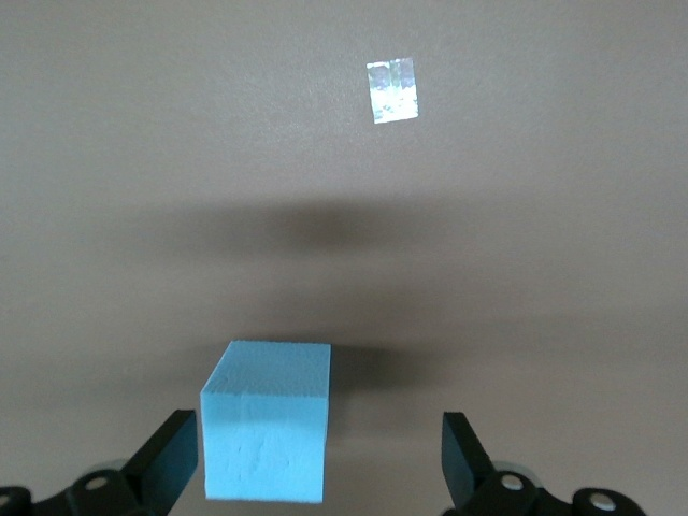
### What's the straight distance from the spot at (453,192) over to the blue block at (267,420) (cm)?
around 15.7 centimeters

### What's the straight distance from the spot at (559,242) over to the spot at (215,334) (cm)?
around 21.5 centimeters

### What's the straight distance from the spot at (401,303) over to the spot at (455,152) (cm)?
around 9.3 centimeters

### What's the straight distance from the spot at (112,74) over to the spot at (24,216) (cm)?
around 9.6 centimeters

